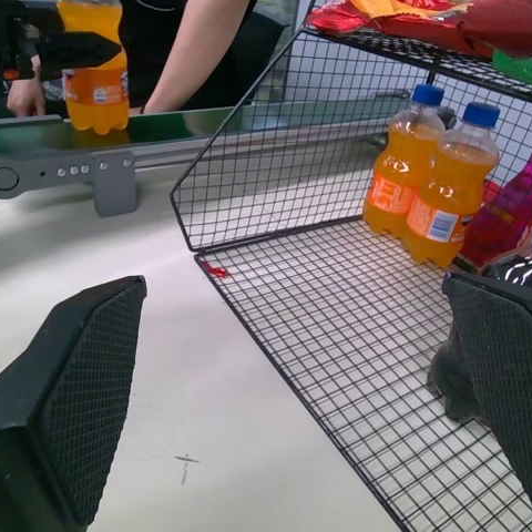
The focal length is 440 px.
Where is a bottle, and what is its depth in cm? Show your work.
Position in the image: (449, 200)
Edges: (420, 261), (490, 105)
Span in pixels = sqrt((490 - 420)^2 + (261 - 105)^2) = 171 px
Real span: about 15.4 cm
Distance = focal length * real span / span in pixels = 440 * 15.4 / 171 = 39.6 cm
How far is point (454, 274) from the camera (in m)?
0.098
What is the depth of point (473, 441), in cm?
28.6
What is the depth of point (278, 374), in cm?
31.4
